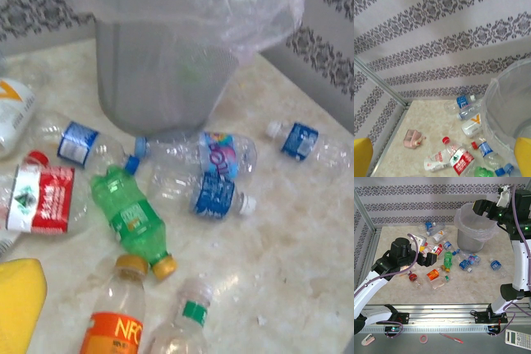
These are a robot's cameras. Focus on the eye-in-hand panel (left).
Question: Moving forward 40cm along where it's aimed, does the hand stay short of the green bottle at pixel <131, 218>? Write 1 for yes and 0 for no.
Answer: 0

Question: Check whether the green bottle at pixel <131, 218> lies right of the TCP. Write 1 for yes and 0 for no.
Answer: 0

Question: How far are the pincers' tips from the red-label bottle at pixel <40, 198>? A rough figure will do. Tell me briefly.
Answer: Distance from the claw tips to the red-label bottle at pixel <40, 198> is estimated at 14in.

